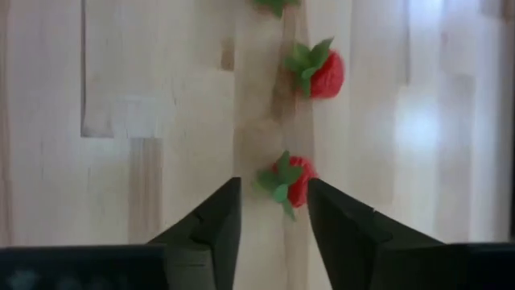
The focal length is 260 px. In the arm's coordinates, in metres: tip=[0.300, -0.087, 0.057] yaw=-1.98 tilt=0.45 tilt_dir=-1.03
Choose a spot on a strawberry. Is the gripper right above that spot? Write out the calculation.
Strawberry: pixel (315, 64)
Where the gripper would land: (244, 172)
Error right in the image ≈ 0.036 m
Error up in the image ≈ 0.066 m
Image right, in the arm's axes = (cos(yaw), sin(yaw)) = (cos(-1.98), sin(-1.98)) = (-0.398, -0.917)
Image up, in the arm's axes = (-sin(yaw), cos(yaw)) = (0.917, -0.398)
Move = error right × image right + error up × image up = 0.036 × (-0.398, -0.917) + 0.066 × (0.917, -0.398) = (0.046, -0.059) m
New position = tip + move = (0.300, -0.087) + (0.046, -0.059) = (0.346, -0.146) m
Length of the move = √(0.046² + (-0.059)²) = 0.075 m
Lined up (within 0.02 m)? 0.075 ≥ 0.02, so no
